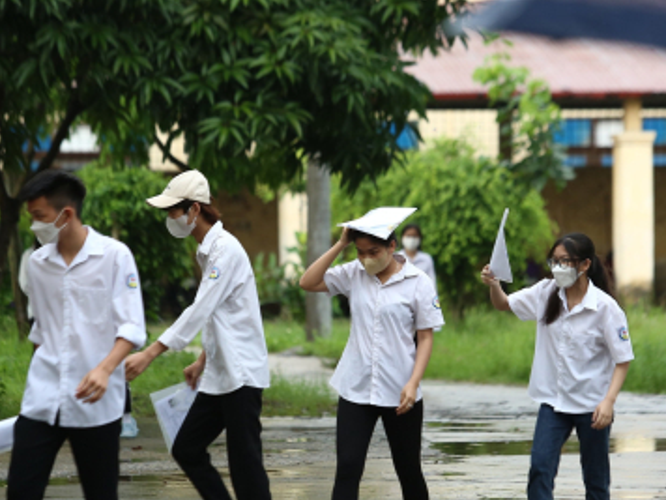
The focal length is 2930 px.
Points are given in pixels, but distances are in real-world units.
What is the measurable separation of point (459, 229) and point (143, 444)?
24.1 meters

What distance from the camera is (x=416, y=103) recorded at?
26.4 m

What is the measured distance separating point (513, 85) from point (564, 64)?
5.48 metres

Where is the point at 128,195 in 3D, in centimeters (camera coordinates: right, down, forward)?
(-341, -90, 4883)

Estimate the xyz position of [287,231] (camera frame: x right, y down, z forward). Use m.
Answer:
(-1.00, -0.41, 64.23)

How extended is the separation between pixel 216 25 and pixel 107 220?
23.6 metres

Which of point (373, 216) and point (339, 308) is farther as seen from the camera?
point (339, 308)

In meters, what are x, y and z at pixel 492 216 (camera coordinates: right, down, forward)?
(2.66, -0.56, 48.66)

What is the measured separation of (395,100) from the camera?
85.5 feet

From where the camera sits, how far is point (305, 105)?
25.9 metres

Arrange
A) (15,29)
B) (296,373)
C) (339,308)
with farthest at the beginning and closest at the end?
(339,308), (296,373), (15,29)

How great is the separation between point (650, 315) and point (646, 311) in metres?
1.58

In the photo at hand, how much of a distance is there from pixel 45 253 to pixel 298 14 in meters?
13.6

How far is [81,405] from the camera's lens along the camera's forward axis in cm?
1140

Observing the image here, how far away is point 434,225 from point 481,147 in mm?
6030

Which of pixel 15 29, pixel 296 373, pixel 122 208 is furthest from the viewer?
pixel 122 208

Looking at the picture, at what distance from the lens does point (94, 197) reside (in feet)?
161

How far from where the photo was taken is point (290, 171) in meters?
28.1

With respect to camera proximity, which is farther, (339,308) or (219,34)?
(339,308)

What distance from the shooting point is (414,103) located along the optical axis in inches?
1038

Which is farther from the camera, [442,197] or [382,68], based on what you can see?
[442,197]

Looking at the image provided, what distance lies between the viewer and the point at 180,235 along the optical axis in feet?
45.2

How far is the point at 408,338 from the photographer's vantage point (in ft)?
47.4
